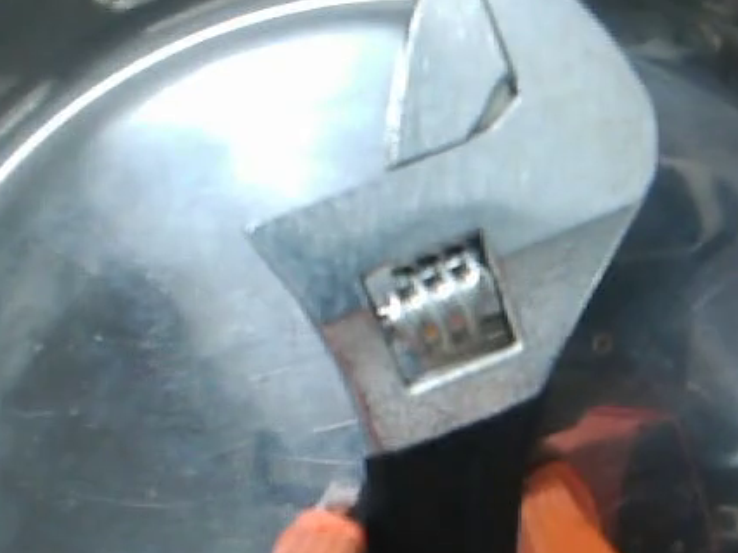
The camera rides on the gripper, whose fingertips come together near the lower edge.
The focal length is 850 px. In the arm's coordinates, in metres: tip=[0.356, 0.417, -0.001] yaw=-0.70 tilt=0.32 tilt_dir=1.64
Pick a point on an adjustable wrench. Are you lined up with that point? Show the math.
Adjustable wrench: pixel (453, 281)
Going straight down, the gripper lands at: (446, 541)
Error right in the picture: about 0.003 m
Error up in the picture: about 0.038 m
Picture right, in the arm's axes = (cos(yaw), sin(yaw)) = (cos(-0.70), sin(-0.70)) = (0.765, -0.644)
Picture up, in the arm's axes = (-sin(yaw), cos(yaw)) = (0.644, 0.765)
Move = error right * picture right + error up * picture up = 0.003 * (0.765, -0.644) + 0.038 * (0.644, 0.765) = (0.027, 0.027) m
Goal = tip + move = (0.356, 0.417) + (0.027, 0.027) = (0.383, 0.444) m
Length of the move = sqrt(0.027^2 + 0.027^2) = 0.038 m
Lined up (within 0.02 m)? 0.038 >= 0.02, so no
